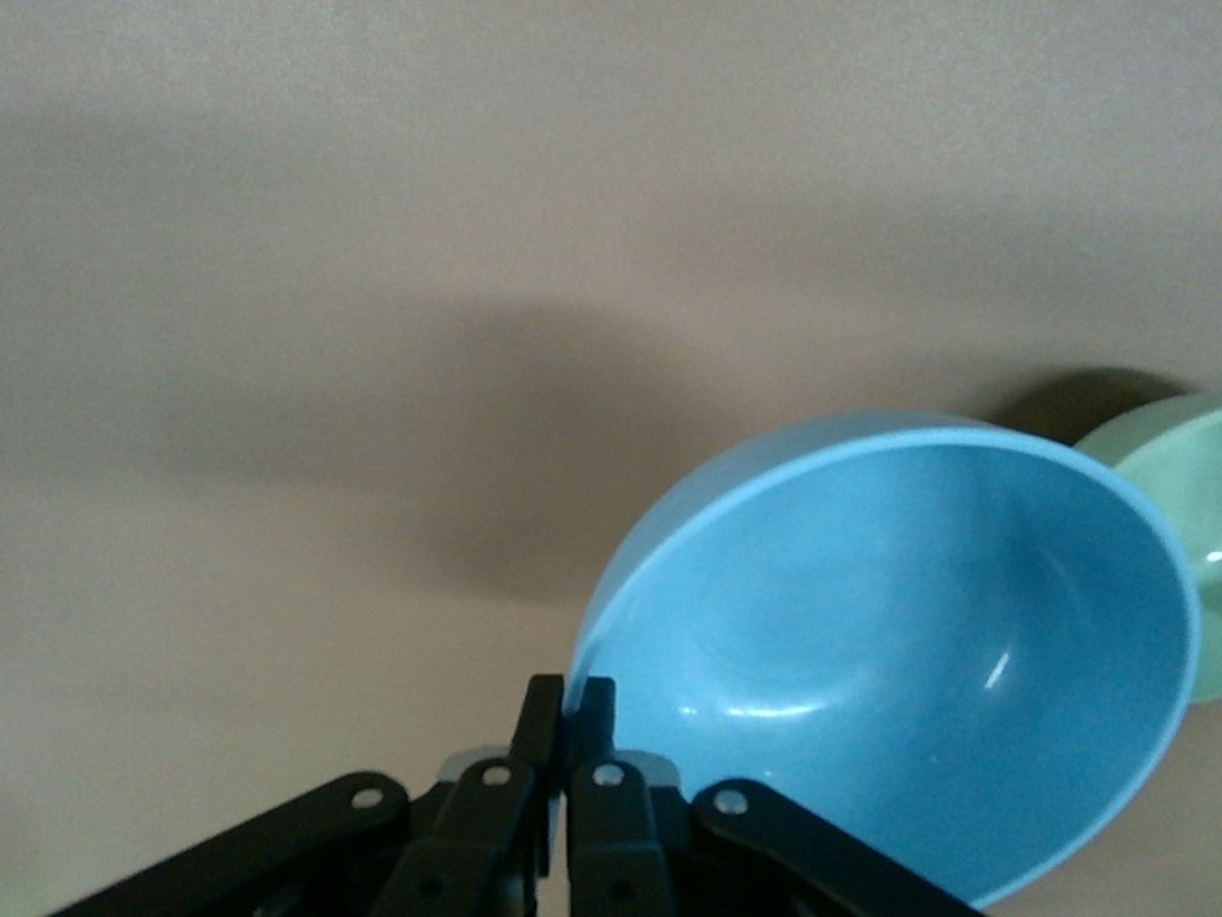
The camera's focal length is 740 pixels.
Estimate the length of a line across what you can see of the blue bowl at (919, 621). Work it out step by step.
Physical span ≈ 12.1 cm
Opposite edges: (634, 529), (1173, 734)
Apparent span = sqrt((1173 - 634)^2 + (734 - 529)^2) = 577 px
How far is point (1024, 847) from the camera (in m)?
0.171
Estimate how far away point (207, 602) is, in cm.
34.9
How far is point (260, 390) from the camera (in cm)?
30.2
